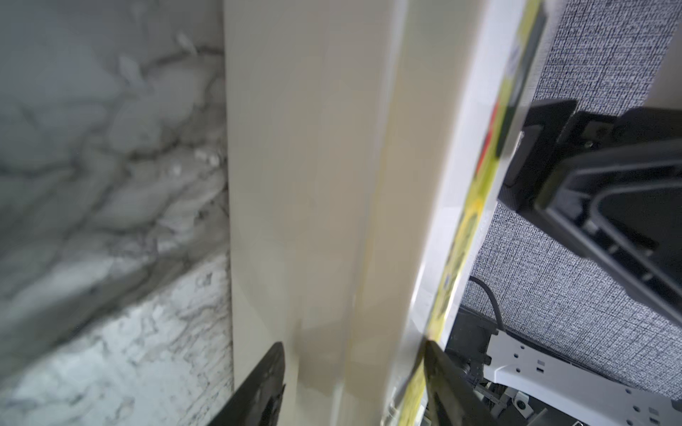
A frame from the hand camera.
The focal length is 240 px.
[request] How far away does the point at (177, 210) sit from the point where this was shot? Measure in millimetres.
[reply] 83
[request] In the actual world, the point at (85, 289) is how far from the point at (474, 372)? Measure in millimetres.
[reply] 446
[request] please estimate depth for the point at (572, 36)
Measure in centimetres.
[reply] 41.9
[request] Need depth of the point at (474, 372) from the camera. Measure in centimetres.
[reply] 36.2
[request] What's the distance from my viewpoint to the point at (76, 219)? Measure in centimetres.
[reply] 6.3
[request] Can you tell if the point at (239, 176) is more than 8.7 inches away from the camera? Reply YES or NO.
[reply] NO
